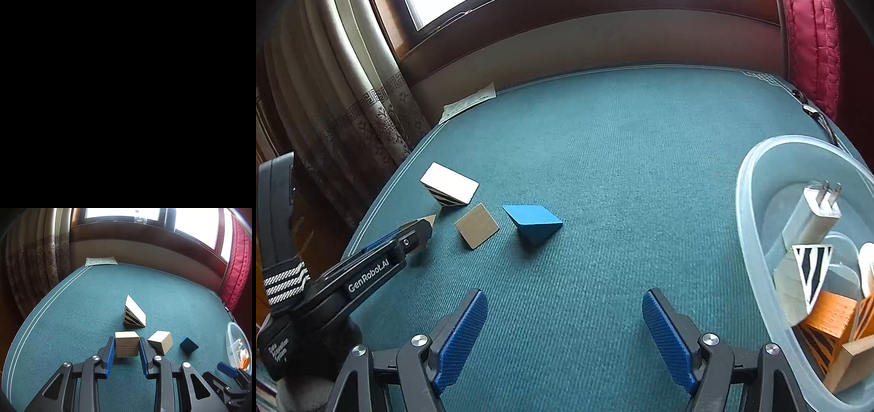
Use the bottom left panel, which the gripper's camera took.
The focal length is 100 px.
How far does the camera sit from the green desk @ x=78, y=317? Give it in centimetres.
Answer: Maybe 16.6 centimetres.
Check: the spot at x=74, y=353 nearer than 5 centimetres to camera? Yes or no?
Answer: no
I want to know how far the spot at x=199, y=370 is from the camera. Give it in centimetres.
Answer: Maybe 11.4 centimetres.
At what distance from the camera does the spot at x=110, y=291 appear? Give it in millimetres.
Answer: 238 millimetres.
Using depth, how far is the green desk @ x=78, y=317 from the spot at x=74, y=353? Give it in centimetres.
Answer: It comes to 7.0 centimetres.
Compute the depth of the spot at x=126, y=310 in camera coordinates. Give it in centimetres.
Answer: 15.0 centimetres from the camera.
